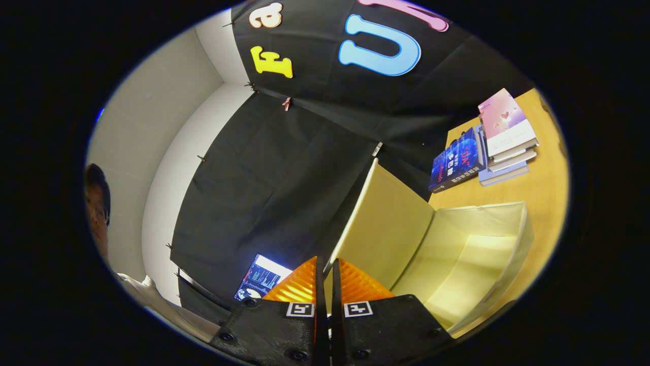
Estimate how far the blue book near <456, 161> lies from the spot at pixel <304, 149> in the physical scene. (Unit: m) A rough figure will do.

0.82 meters

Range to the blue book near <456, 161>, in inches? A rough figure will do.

17 inches

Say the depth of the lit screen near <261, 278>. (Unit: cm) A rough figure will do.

78 centimeters

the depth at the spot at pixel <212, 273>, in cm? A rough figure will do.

88 centimeters

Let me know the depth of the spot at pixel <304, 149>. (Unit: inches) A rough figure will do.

39 inches

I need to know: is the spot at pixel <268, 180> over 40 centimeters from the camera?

yes

